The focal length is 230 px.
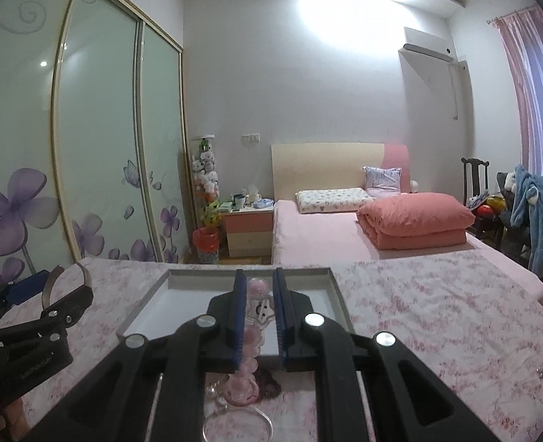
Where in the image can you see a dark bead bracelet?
(270, 382)

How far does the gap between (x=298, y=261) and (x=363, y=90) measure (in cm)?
196.9

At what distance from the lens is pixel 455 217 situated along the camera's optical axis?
1050 mm

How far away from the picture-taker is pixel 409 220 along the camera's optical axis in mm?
1109

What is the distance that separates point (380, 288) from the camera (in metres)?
0.392

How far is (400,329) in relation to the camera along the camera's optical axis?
0.922 feet

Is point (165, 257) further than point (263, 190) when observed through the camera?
No

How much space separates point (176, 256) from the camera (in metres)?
1.960

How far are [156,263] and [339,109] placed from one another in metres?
2.227

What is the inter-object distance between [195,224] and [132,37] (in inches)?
76.49

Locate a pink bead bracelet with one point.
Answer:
(253, 336)

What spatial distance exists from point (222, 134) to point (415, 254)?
200.6cm

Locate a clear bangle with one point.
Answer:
[238, 429]

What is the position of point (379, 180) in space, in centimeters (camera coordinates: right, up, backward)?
(105.6, 39.0, -208.7)

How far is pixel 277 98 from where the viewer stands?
2.104m

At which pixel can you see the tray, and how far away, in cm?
(147, 308), 34.1 cm

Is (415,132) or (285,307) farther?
(415,132)

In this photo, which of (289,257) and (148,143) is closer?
(289,257)

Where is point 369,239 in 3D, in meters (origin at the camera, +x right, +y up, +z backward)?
(0.603, -0.111, -1.352)

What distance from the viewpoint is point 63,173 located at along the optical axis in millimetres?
752

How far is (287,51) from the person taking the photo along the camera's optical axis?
6.403 ft
